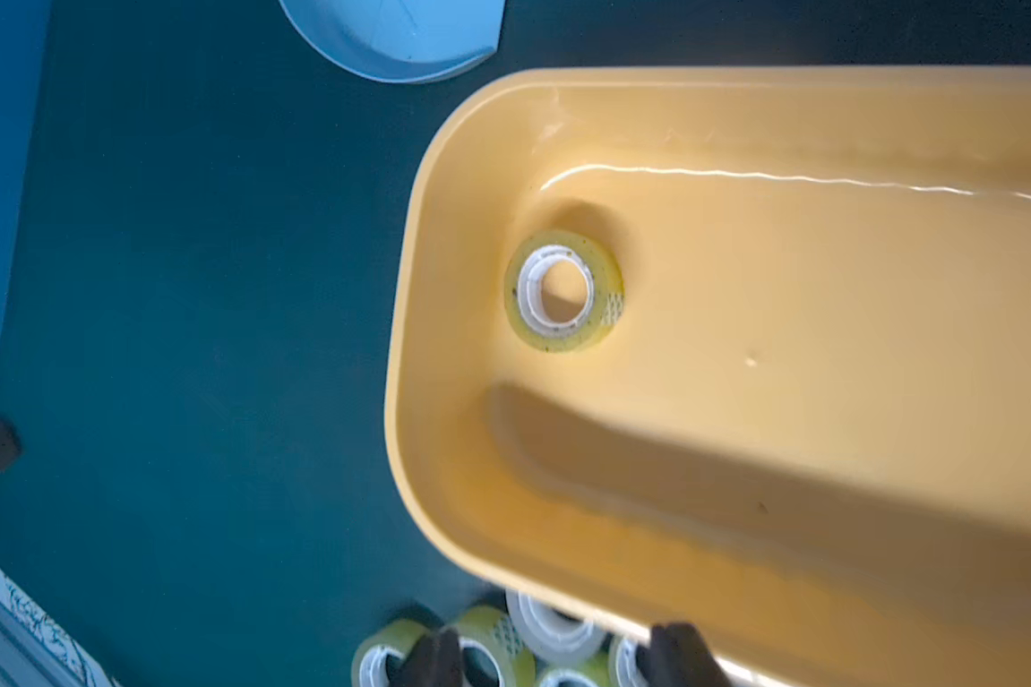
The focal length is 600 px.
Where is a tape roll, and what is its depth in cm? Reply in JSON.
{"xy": [552, 250], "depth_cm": 23.6}
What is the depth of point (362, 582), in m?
0.309
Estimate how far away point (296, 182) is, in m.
0.326
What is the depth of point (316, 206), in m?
0.320
